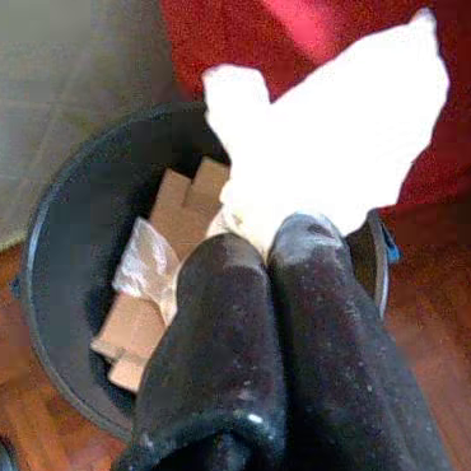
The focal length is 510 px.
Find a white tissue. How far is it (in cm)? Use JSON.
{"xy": [327, 152], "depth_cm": 10.8}
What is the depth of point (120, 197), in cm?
46.9
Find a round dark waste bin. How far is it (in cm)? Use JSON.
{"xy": [105, 187], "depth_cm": 44.6}
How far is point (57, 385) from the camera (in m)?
0.396
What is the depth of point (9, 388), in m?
0.665
